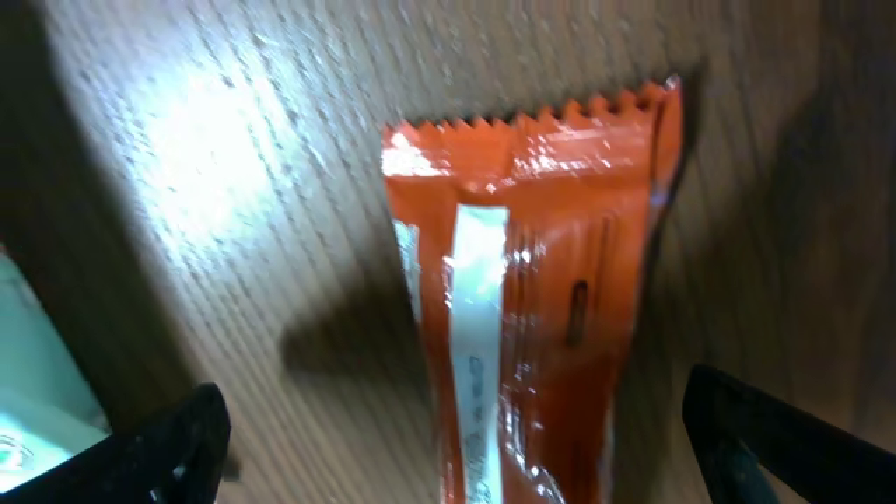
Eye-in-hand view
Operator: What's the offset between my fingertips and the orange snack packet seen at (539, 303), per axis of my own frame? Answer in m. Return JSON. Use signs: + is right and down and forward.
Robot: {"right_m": 0.02, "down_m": -0.03, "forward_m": 0.00}
